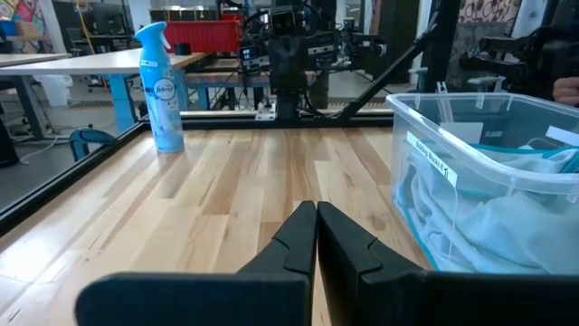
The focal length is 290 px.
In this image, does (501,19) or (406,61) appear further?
(501,19)

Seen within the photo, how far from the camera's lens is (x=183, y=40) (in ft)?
6.847

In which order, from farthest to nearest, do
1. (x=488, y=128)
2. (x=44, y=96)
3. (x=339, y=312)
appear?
(x=44, y=96)
(x=488, y=128)
(x=339, y=312)

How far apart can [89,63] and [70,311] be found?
171.1 centimetres

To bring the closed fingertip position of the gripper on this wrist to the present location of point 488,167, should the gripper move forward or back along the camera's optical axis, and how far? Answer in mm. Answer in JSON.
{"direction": "forward", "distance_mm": 92}

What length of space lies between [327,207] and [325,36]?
0.517 meters

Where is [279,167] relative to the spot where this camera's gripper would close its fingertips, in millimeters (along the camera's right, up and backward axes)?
(-33, 16, -433)

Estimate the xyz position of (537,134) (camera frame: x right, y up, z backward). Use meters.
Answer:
(0.310, 0.039, -0.364)

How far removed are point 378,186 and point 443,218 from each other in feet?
0.602

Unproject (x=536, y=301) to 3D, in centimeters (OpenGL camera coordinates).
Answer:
(3.0, -1.7, -3.6)

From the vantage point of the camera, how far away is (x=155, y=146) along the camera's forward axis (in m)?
0.645

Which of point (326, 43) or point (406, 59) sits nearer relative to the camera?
point (326, 43)

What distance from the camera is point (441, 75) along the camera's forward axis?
706 mm

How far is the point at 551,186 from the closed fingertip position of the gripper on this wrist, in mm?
166

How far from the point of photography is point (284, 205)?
0.427 meters

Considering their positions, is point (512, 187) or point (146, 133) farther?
point (146, 133)

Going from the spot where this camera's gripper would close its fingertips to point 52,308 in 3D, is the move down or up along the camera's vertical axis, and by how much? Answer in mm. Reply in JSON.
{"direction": "down", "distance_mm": 114}

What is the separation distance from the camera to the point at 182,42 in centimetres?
208.9

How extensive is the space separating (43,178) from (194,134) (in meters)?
2.525

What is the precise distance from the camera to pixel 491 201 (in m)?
0.218

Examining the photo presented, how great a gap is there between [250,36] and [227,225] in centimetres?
36.4

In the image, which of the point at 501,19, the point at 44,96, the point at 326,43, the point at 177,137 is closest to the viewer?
the point at 326,43

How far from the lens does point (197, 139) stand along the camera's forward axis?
68.1cm

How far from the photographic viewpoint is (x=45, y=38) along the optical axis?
12.517 ft

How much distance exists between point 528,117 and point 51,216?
65.8 cm

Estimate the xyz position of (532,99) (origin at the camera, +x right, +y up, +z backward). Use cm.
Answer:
(31.4, 8.7, -37.8)

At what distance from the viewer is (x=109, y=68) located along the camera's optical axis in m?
1.412
